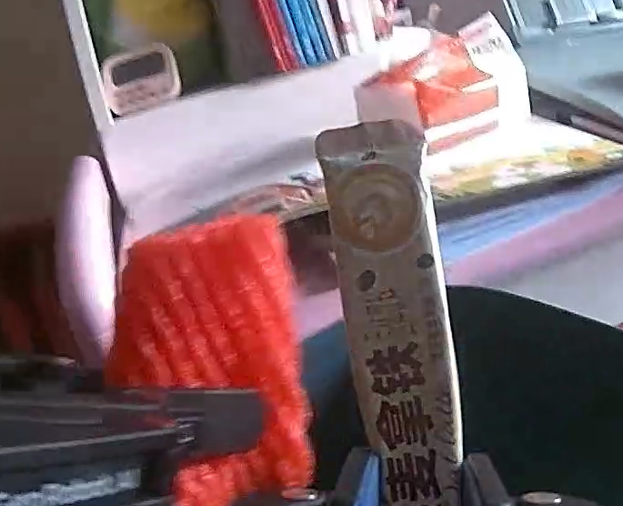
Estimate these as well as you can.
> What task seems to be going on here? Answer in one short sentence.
The gripper seems to be picking up or moving a long, slim packet with Chinese writing on it.
> At what distance from the camera does the surface at (x=538, y=265) appear? No need to be exact.
0.40 m
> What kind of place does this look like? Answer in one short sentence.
It looks like a room with a pale pink and white desk that has books and a small digital clock or timer on its shelf.
> Which one is closer up, the surface at (x=580, y=79) or the surface at (x=468, y=305)?
the surface at (x=468, y=305)
> I want the one farther from the camera, the long drink sachet at (x=406, y=346) or the spot at (x=619, y=381).
the spot at (x=619, y=381)
> How far would I have to move to get from the long drink sachet at (x=406, y=346) to the spot at (x=619, y=381) in a straight line? No need to be exact.
0.21 m
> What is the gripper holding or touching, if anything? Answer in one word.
Sachet
